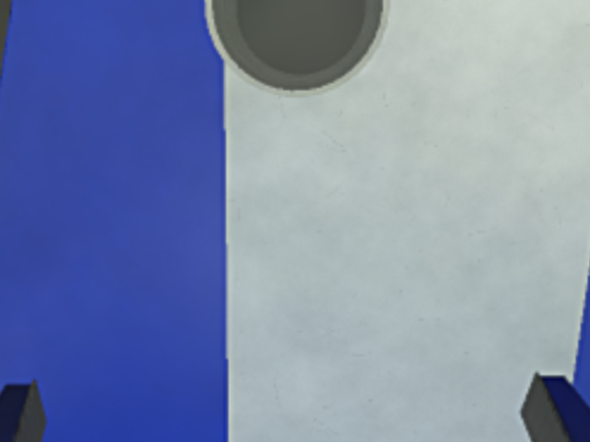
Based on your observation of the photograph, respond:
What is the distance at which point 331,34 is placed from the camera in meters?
0.411

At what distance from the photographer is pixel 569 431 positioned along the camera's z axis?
0.119 metres

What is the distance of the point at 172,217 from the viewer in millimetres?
451

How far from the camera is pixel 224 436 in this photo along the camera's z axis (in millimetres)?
496

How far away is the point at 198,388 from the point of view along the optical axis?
48.6 centimetres

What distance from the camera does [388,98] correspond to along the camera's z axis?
42.5cm

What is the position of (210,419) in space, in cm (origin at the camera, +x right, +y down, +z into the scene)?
(-6.1, 14.2, 49.2)

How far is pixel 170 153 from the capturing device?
440 millimetres

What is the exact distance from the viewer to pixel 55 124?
436 millimetres

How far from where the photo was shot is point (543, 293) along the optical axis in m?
0.457
